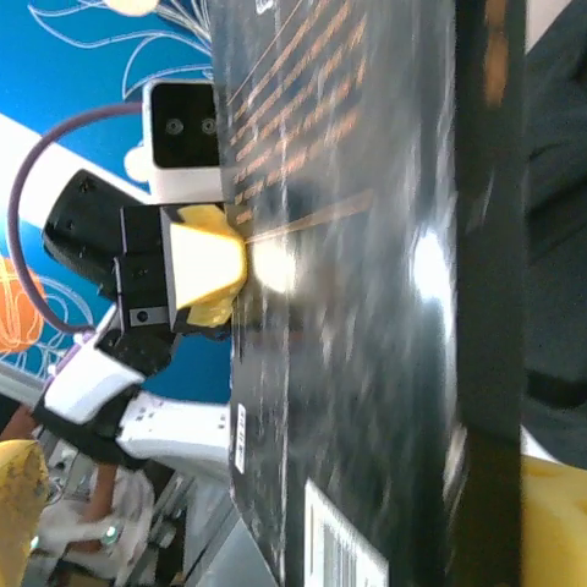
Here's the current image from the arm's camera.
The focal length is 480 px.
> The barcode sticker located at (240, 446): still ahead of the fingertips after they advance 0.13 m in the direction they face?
No
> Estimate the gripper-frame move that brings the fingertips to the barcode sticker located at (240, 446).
0.003 m to the left, 0.067 m down, 0.073 m forward
